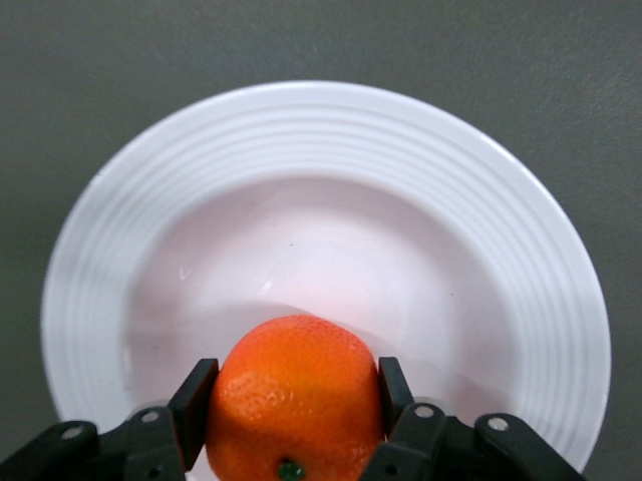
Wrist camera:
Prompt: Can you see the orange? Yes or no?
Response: yes

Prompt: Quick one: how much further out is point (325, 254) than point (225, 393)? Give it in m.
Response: 0.033

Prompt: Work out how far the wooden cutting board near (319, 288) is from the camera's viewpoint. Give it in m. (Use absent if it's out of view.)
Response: absent

